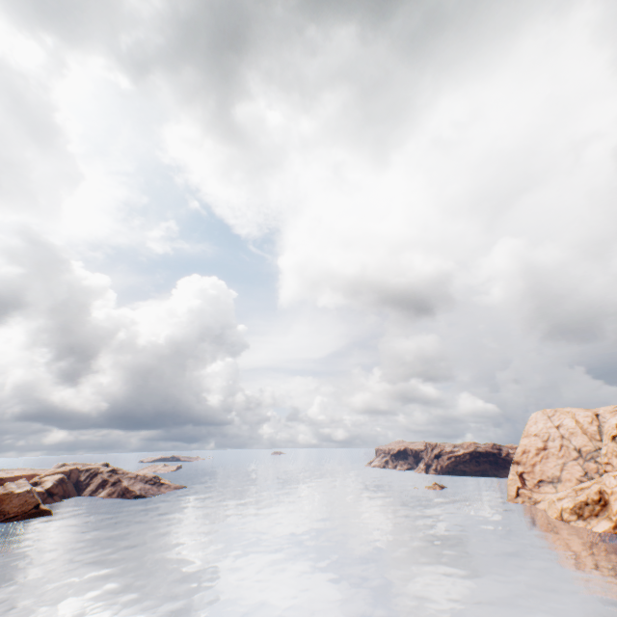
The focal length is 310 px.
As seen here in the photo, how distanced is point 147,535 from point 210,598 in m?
37.2

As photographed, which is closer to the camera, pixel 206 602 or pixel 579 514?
pixel 206 602

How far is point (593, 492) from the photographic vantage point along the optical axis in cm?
7300

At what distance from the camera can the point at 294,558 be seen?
181ft

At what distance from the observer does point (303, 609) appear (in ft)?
128

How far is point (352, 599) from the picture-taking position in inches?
1631

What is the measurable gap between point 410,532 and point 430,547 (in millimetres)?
9539

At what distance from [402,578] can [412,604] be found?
7.70 m

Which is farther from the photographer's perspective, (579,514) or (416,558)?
(579,514)

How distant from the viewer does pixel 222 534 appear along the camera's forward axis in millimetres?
69188

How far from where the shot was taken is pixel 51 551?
6031 centimetres

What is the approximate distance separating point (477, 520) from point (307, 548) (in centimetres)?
4630

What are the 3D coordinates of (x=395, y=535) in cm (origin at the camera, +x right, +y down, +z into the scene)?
(1886, 4908, 6669)

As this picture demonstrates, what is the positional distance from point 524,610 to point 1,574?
78.5 m

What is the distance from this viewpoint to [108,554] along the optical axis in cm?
5838

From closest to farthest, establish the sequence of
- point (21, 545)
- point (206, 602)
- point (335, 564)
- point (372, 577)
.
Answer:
point (206, 602)
point (372, 577)
point (335, 564)
point (21, 545)

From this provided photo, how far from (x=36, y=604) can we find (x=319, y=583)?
38298mm

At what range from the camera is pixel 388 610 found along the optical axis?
38.6 meters

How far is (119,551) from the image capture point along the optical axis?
196 ft

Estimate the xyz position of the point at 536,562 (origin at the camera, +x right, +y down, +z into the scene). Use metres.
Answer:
(38.39, 42.77, 51.94)

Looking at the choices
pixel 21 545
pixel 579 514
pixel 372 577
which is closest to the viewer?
pixel 372 577

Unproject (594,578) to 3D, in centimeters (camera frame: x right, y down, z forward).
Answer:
(4259, 4029, 4597)

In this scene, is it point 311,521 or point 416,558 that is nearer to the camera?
point 416,558
